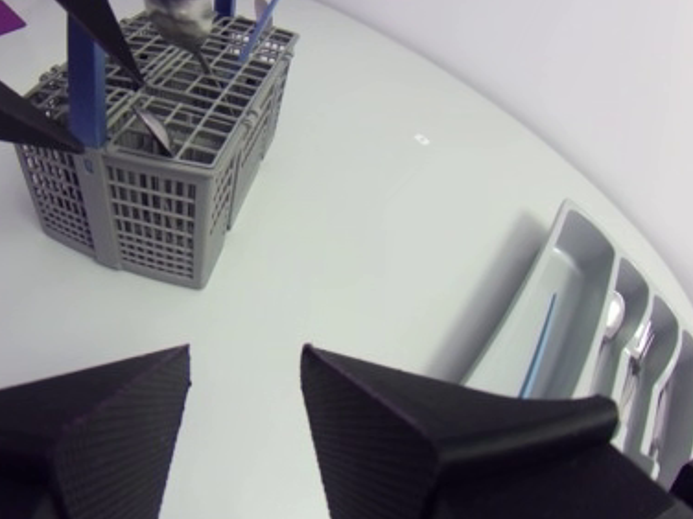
Can you tell how far the table at (415,212) is from the camera?
About 41.6 centimetres.
So how far is the drawer organizer at (594,334) from the table at (415,212)?
About 21.2 centimetres.
i need the depth for the drawer organizer at (594,334)
About 32.3 centimetres.
Work out which of pixel (115,32) and pixel (218,212) is closer to the camera.
Pixel (115,32).
distance from camera to pixel (533,199)?
About 51.4 centimetres.
Guess how far pixel (264,258) is from the lens.
About 32.4 centimetres.
What depth would a depth sensor at the camera report for pixel (242,497)?
About 21.4 centimetres.
